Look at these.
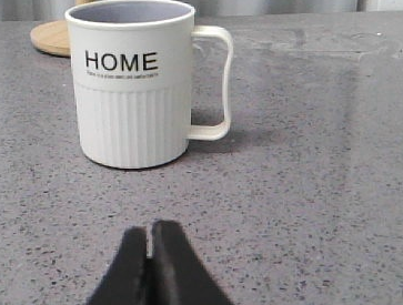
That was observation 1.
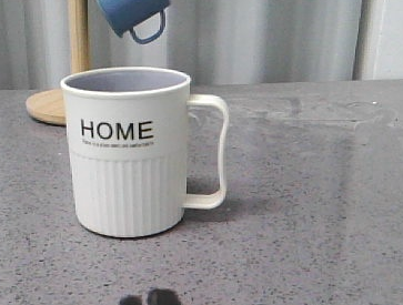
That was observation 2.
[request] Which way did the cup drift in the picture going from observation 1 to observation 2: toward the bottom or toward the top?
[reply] toward the bottom
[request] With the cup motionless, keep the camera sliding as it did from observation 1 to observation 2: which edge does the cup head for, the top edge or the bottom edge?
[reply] the bottom edge
